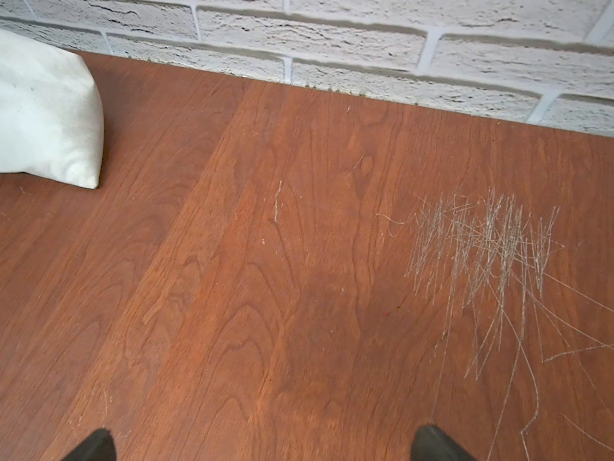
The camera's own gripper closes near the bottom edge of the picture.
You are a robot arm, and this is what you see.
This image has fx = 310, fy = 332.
does the gripper need to shift left to line up with the soft cream cloth soil bag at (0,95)
Return a boolean. True
As seen by the hand camera, should the hand move up or down to line up on the soft cream cloth soil bag? Up.
what's the forward distance to the soft cream cloth soil bag from the fingertips along the approach axis
[inches] A rough figure will do. 12 inches.
